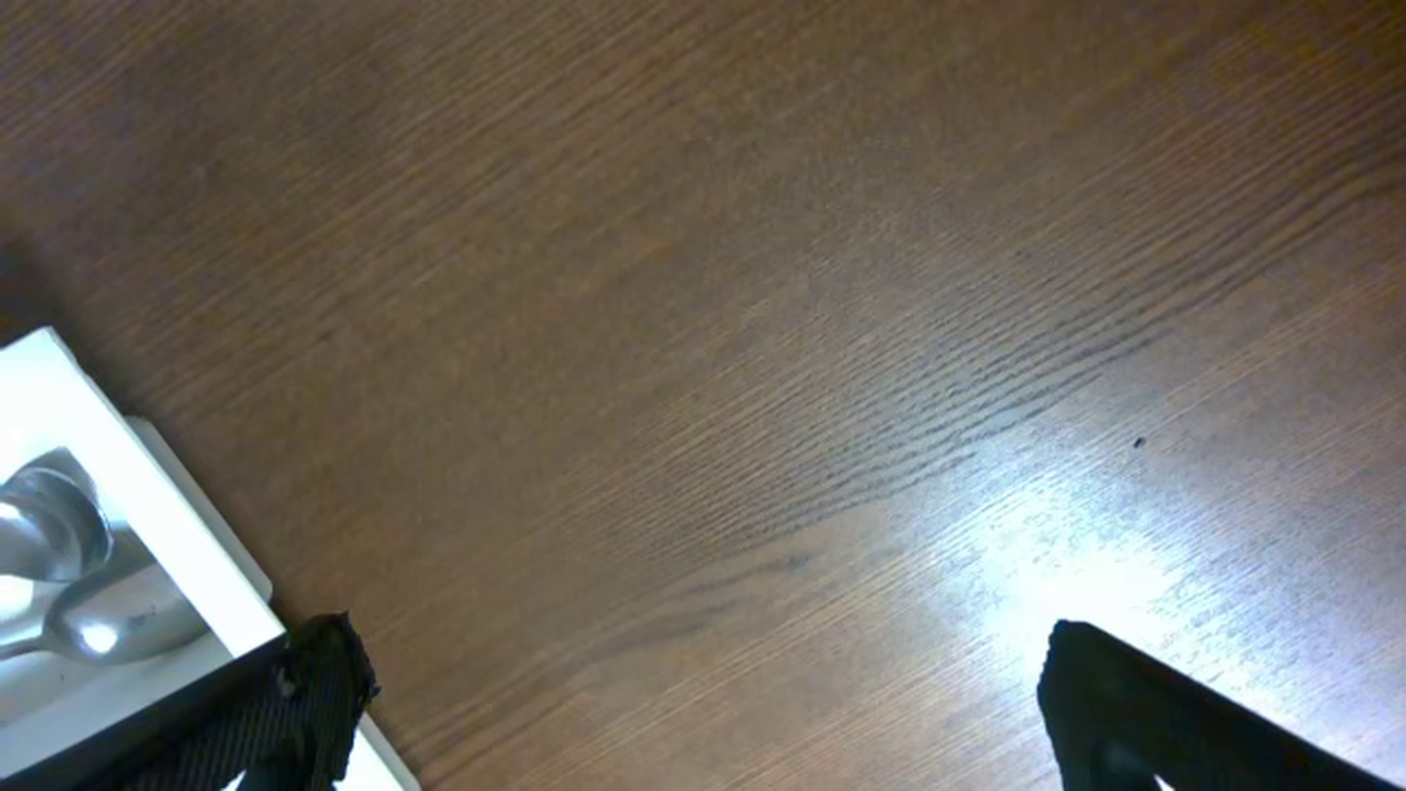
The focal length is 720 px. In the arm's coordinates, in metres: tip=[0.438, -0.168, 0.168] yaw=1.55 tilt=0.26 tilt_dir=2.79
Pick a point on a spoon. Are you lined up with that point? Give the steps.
Spoon: at (119, 618)
Going straight down, the gripper lands at: (658, 403)
Gap right in the picture ≈ -0.191 m
Gap up in the picture ≈ -0.072 m
Picture right, in the arm's axes = (cos(yaw), sin(yaw)) = (cos(1.55), sin(1.55)) = (0.021, 1.000)
Picture up, in the arm's axes = (-sin(yaw), cos(yaw)) = (-1.000, 0.021)
Move = gap right × picture right + gap up × picture up = -0.191 × (0.021, 1.000) + (-0.072) × (-1.000, 0.021) = (0.068, -0.193) m
Goal = tip + move = (0.438, -0.168) + (0.068, -0.193) = (0.506, -0.361) m
Length of the move = √(0.068² + (-0.193)²) = 0.205 m
Lined up (within 0.02 m)? 0.205 ≥ 0.02, so no
